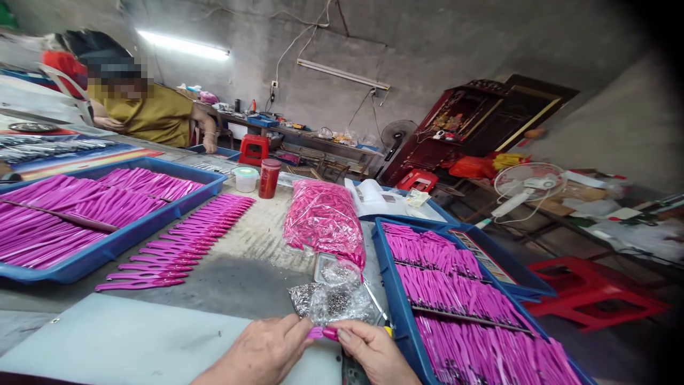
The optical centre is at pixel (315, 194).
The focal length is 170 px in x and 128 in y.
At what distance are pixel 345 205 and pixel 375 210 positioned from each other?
0.148 meters

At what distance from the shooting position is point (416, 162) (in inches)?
95.56

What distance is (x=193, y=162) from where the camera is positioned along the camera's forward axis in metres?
0.762

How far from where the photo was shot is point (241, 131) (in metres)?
2.589

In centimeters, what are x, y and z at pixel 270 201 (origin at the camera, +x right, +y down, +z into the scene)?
(-16.7, 3.5, 61.8)

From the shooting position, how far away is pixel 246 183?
607 mm

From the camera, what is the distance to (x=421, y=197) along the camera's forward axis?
816 millimetres

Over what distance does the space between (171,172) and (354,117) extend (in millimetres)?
2571

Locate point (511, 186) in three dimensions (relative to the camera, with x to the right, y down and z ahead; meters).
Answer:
(1.816, -0.094, 1.535)

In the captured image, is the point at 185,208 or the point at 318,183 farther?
the point at 318,183

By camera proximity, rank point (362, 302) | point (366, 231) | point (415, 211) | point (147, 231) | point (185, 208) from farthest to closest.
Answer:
point (415, 211)
point (366, 231)
point (185, 208)
point (147, 231)
point (362, 302)

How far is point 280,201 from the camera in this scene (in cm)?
63.3

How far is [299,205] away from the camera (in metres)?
0.523

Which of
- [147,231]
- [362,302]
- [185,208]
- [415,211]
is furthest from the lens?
[415,211]

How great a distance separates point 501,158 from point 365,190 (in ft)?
8.824

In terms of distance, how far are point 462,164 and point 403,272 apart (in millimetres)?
2452

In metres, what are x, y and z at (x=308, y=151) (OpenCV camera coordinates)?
(-0.084, -0.760, 2.211)

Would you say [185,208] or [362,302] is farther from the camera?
[185,208]

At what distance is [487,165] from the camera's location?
2105 mm

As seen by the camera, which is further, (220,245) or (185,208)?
(185,208)

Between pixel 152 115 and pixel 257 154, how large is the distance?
192.6 centimetres

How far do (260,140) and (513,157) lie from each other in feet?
10.636

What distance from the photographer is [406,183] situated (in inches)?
94.47
